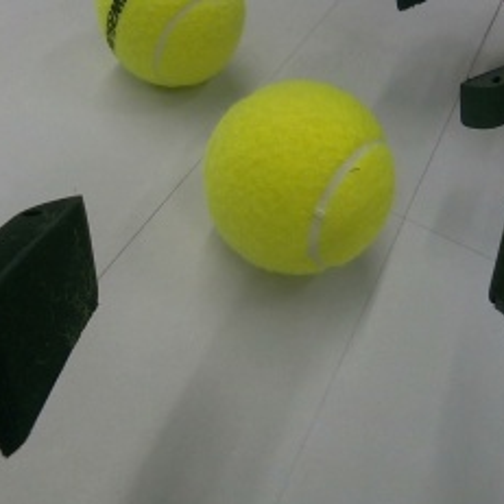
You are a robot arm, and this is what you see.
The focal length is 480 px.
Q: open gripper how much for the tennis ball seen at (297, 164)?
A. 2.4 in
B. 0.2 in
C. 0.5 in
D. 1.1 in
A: A.
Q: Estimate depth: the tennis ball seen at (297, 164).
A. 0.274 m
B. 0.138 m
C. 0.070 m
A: B.
